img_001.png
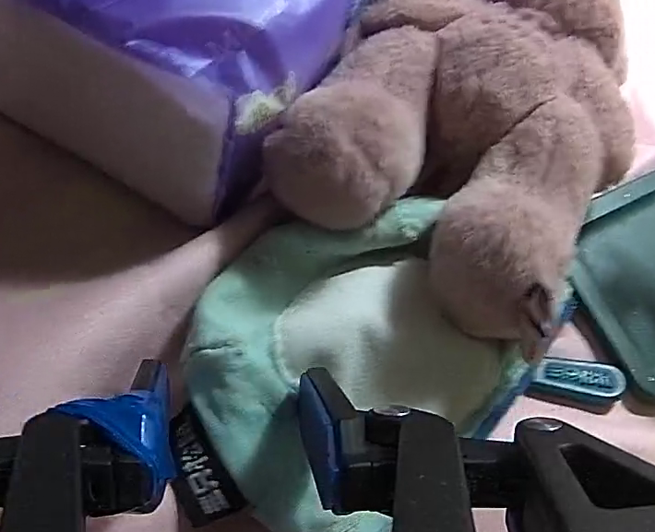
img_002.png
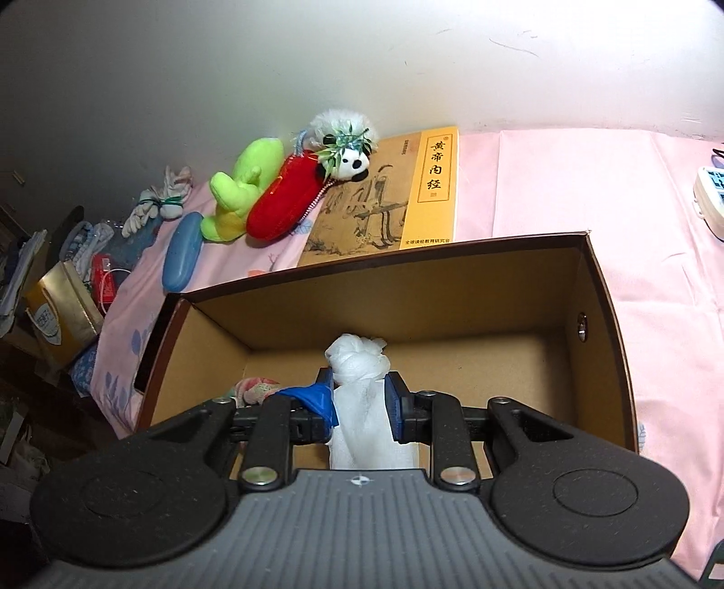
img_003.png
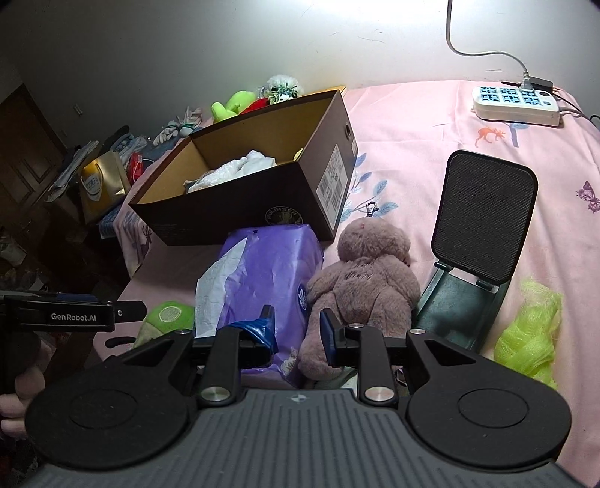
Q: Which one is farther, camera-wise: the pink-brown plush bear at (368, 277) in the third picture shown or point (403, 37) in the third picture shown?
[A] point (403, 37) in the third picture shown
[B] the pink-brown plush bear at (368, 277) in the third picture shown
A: [A] point (403, 37) in the third picture shown
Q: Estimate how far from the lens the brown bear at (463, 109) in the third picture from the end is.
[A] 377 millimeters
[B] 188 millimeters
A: [B] 188 millimeters
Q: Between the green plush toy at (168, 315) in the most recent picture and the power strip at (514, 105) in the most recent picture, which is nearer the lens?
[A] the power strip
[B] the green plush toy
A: [B] the green plush toy
